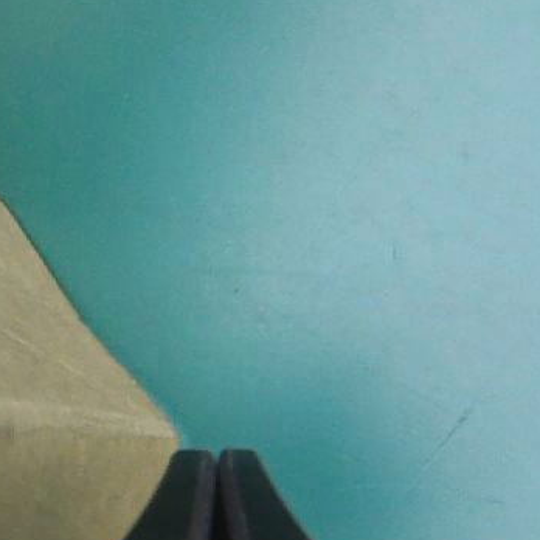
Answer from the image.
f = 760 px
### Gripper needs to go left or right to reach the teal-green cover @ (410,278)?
right

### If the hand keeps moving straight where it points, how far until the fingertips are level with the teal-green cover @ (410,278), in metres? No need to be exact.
0.13 metres

